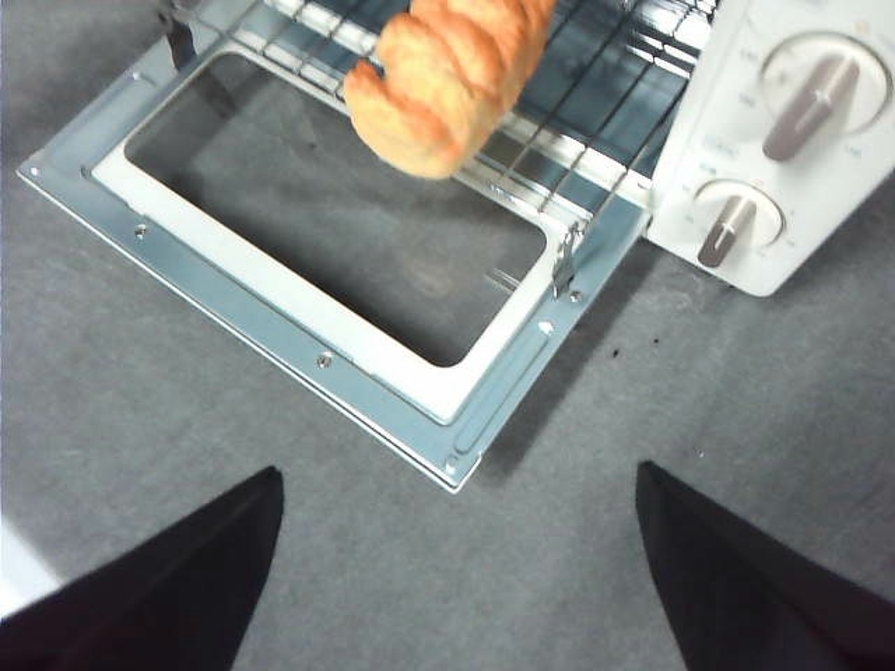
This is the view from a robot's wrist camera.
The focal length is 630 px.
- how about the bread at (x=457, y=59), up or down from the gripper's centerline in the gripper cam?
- up
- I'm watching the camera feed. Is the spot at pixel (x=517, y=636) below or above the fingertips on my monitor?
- below
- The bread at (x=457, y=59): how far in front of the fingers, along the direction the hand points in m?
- approximately 0.163 m
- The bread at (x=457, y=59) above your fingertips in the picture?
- yes
